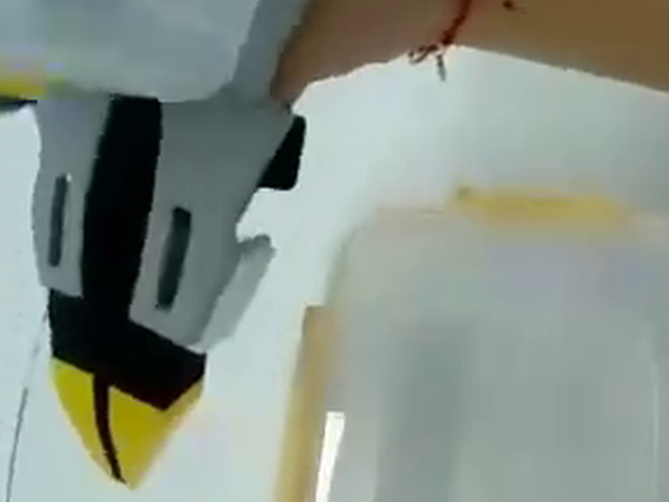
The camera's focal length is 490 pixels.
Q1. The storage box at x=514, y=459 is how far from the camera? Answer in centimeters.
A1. 18.2 centimeters

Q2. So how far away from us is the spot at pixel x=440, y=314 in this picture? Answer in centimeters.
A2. 22.8 centimeters

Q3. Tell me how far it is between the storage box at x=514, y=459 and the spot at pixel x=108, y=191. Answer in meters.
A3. 0.181 meters

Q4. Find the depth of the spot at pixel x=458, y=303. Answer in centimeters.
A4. 22.7 centimeters

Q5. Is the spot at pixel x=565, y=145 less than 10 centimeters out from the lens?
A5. nope

